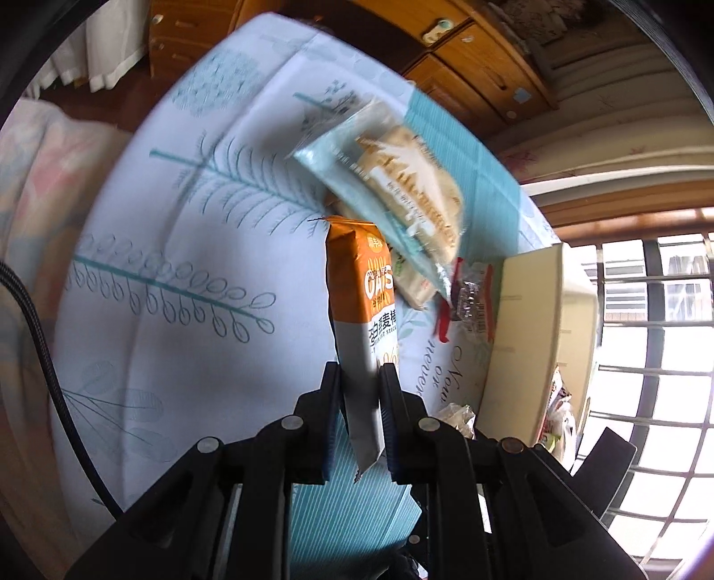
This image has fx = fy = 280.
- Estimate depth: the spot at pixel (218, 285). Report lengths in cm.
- 15.9 cm
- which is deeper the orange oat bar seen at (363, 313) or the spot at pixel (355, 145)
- the spot at pixel (355, 145)
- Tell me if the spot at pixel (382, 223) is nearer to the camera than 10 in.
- yep
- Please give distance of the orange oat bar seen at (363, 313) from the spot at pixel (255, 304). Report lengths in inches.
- 3.8 in
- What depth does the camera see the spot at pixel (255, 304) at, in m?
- 0.170 m
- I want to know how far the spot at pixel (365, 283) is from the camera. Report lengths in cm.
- 10.1 cm
